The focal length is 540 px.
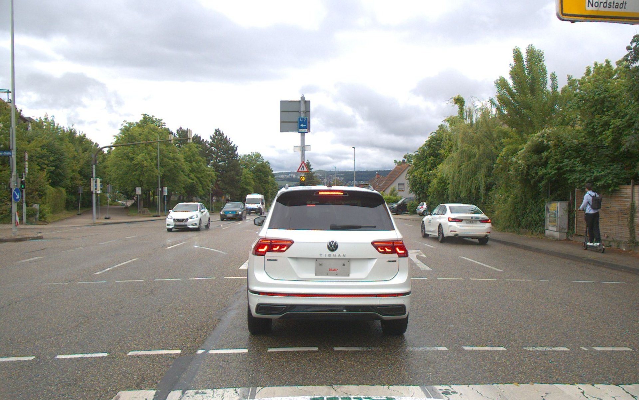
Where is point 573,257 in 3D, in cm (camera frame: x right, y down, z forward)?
(733, 170, 1581)

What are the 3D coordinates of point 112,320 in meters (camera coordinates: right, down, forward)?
(-2.73, 1.52, 6.93)

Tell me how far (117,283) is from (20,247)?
12.0 metres

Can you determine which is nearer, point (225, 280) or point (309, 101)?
point (225, 280)

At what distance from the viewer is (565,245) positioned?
1790cm

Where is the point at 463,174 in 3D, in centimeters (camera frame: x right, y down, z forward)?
(856, -132, 3310)

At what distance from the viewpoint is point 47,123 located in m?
54.3

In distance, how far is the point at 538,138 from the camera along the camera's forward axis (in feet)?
66.6

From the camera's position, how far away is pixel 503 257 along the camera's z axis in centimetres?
1515

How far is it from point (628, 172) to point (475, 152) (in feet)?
53.0

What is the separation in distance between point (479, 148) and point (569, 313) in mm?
27127

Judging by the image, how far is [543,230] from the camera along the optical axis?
22.6m

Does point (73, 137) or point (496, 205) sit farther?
point (73, 137)

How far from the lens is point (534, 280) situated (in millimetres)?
10605

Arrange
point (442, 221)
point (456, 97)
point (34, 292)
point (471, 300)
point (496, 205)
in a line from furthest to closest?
point (456, 97) → point (496, 205) → point (442, 221) → point (34, 292) → point (471, 300)

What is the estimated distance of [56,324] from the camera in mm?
6890

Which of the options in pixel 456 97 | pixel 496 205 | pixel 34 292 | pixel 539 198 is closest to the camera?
pixel 34 292

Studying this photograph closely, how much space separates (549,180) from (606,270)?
7720 mm

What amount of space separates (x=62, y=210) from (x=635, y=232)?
4910 centimetres

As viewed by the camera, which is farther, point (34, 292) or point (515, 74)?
point (515, 74)

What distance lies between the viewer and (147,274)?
37.0 feet

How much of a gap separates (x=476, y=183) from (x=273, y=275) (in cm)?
2867

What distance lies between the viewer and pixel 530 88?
79.6ft
